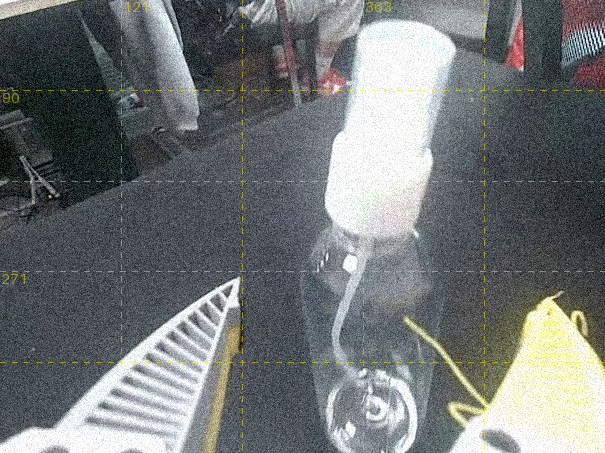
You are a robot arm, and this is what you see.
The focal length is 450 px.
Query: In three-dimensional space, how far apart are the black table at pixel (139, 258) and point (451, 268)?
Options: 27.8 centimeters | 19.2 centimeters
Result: 19.2 centimeters
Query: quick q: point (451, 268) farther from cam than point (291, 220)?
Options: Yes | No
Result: No
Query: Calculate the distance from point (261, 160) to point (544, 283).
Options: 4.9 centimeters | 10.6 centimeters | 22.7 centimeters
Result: 22.7 centimeters
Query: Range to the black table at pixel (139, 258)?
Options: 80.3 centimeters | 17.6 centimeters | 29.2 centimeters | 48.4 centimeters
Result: 29.2 centimeters
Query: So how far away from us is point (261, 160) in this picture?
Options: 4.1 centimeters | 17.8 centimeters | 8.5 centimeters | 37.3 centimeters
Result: 37.3 centimeters
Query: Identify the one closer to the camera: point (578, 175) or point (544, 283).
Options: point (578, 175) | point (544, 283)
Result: point (544, 283)
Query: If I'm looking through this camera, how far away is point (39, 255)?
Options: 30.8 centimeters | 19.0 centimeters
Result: 30.8 centimeters
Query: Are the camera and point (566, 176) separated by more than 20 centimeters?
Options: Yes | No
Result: Yes
